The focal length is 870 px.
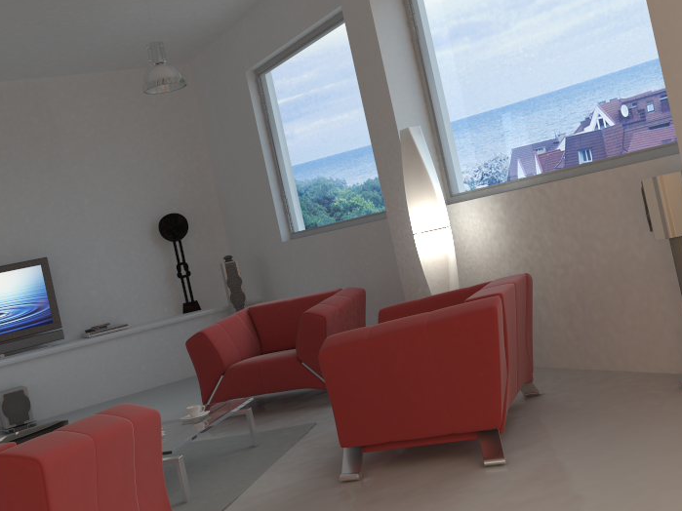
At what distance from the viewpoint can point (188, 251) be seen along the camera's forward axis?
394 inches

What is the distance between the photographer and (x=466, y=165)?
628cm

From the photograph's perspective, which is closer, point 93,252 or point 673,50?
point 673,50

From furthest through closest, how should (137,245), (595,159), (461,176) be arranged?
(137,245)
(461,176)
(595,159)

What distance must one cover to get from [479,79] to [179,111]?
504cm

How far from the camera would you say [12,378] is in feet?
27.7

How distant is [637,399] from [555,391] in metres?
0.63

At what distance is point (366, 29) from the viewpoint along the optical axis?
646cm

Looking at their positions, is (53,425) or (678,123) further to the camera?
(678,123)

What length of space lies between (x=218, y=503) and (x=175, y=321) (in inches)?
201

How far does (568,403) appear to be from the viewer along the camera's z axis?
4736 mm

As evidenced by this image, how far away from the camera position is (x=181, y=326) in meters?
9.29

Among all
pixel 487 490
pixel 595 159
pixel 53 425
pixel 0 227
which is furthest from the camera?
pixel 0 227

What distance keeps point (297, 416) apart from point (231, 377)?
0.63 m

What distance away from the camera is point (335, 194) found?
317 inches

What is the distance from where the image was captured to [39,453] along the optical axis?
2.74 m

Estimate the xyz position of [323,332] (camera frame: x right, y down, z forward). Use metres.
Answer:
(-0.12, 0.53, 6.05)

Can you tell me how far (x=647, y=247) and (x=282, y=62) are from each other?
15.2 feet

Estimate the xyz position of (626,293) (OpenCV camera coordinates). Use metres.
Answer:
(1.67, 0.22, 5.04)

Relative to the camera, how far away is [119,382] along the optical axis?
894cm

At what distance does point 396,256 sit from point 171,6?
319 centimetres

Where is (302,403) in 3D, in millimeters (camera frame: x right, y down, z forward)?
(-280, 1087, 6426)
